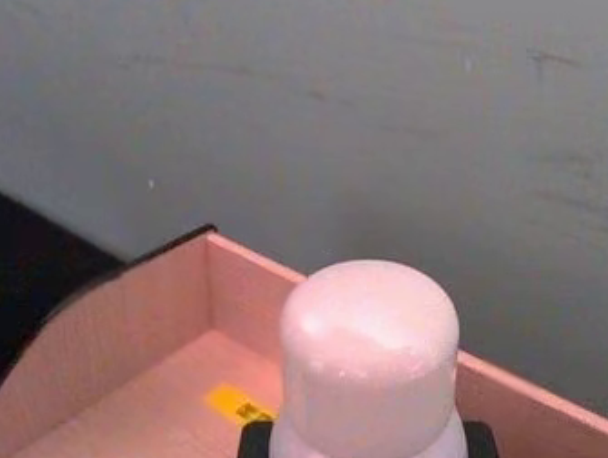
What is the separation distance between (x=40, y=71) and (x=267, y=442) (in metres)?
0.47

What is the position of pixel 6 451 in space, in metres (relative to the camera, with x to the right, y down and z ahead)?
(-0.117, 0.087, 0.285)

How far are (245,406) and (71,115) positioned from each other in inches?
12.79

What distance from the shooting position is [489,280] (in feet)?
1.15

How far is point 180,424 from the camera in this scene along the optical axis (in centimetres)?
30.2

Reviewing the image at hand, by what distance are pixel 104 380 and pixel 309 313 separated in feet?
0.69

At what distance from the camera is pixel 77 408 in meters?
0.31

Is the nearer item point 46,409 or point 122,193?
point 46,409

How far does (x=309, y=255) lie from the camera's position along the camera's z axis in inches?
17.03

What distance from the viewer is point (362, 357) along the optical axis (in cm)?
12.3

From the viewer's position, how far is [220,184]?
0.46m

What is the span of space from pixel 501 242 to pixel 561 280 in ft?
0.11

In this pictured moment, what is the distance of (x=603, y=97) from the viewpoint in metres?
0.28

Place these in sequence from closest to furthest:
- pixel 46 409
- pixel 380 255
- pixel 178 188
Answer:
pixel 46 409
pixel 380 255
pixel 178 188

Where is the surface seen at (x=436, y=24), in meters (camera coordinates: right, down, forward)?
(0.059, -0.091, 0.314)

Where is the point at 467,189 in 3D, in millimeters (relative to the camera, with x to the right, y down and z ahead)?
(78, -19, 338)

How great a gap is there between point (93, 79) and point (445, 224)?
0.945 ft

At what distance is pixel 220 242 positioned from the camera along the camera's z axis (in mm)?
329

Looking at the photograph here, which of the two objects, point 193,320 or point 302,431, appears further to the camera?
point 193,320

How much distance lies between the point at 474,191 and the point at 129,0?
25.2 centimetres

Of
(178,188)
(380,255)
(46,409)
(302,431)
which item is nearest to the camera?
(302,431)

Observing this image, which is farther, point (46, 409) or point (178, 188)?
point (178, 188)

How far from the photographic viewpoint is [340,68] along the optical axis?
36.0cm
